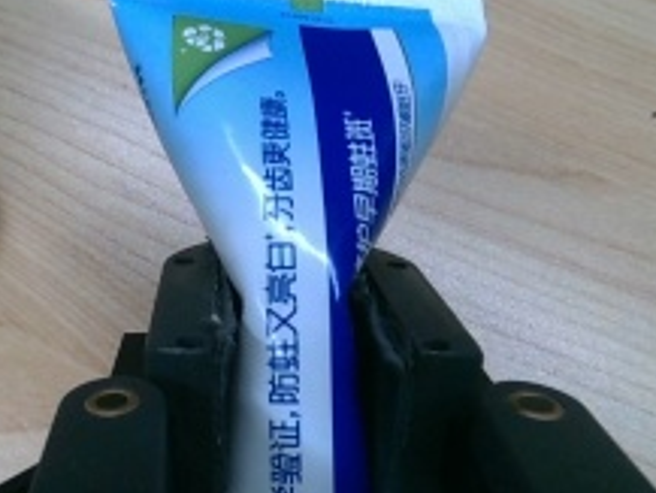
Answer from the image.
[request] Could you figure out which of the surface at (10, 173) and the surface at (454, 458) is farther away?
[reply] surface at (10, 173)
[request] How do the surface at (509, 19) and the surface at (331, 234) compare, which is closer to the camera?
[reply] surface at (331, 234)
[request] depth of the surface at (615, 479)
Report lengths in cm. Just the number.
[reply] 6.1
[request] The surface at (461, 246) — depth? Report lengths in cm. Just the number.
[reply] 15.8
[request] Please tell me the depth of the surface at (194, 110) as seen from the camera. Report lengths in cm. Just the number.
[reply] 8.1
